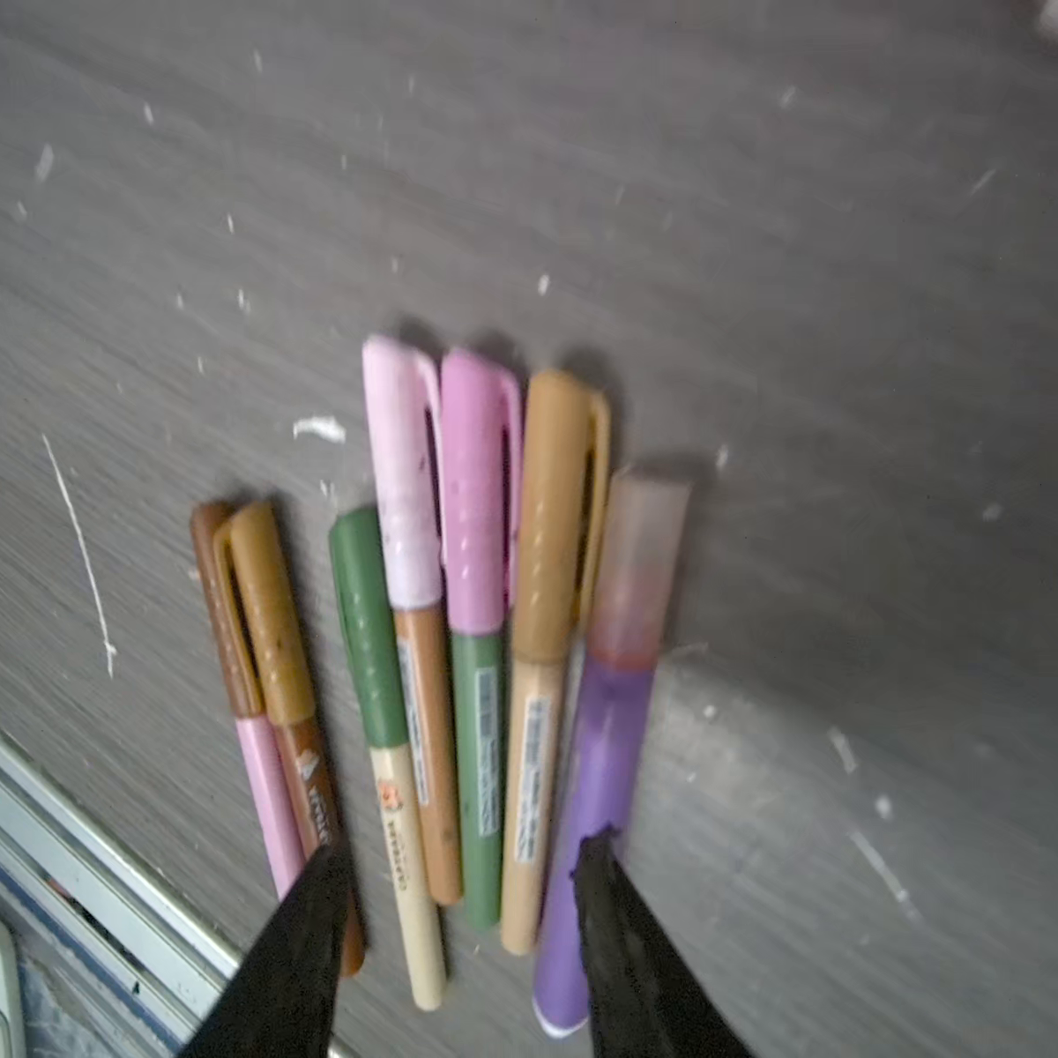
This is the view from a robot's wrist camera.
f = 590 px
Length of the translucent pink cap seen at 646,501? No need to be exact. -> It measures roughly 37 mm.
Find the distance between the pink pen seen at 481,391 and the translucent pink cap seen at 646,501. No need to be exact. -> Straight line: 40 mm.
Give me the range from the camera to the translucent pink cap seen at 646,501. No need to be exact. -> The translucent pink cap seen at 646,501 sits about 116 mm away.
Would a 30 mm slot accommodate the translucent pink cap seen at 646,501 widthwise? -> yes
